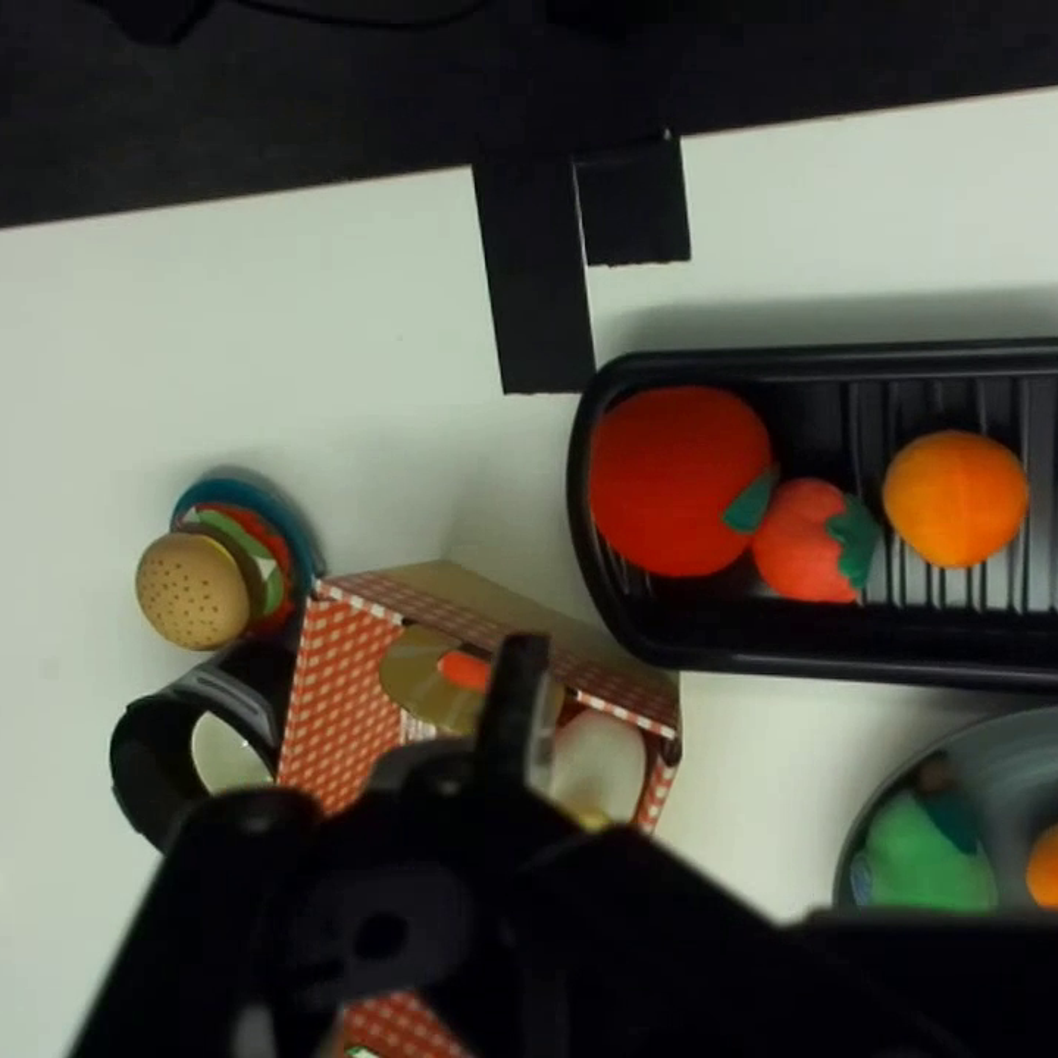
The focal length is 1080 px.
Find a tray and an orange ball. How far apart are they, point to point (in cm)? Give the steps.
Tray: pixel (1027, 622), depth ≈ 48.2 cm
Orange ball: pixel (955, 490), depth ≈ 44.3 cm
Gap across the image ≈ 7.3 cm
Depth gap = 48.2 − 44.3 = 3.9 cm
Distance = √(gap across the image² + depth gap²) = √(7.3² + 3.9²) = 8.3 cm
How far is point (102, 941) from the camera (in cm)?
80.0
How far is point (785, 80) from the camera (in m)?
1.132
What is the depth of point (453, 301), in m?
0.518
